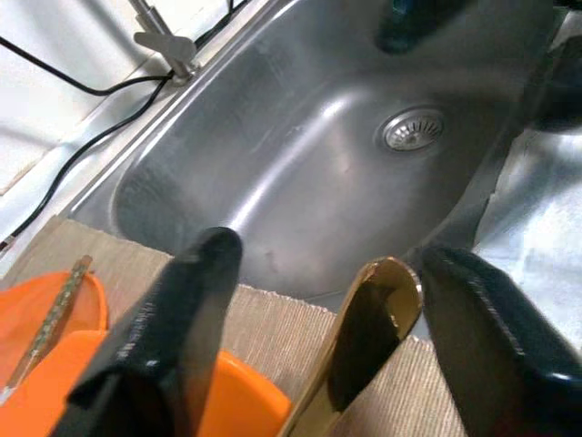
### Is the spot at (x=526, y=97) nearer than 0.3 m to the camera or not? Return JSON.
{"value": true}

### Distance from camera to the spot at (x=303, y=211): does it exceed 0.36 m? Return JSON.
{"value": true}

### closer to camera: the spot at (x=40, y=343) or the spot at (x=401, y=271)? Return JSON.
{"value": "spot at (x=401, y=271)"}

### what's the real distance the spot at (x=40, y=343) to the spot at (x=401, y=271)
Answer in m. Return JSON.
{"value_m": 0.26}

### Which sits in front relative to the camera, the spot at (x=342, y=227) or the spot at (x=164, y=306)? Return JSON.
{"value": "spot at (x=164, y=306)"}

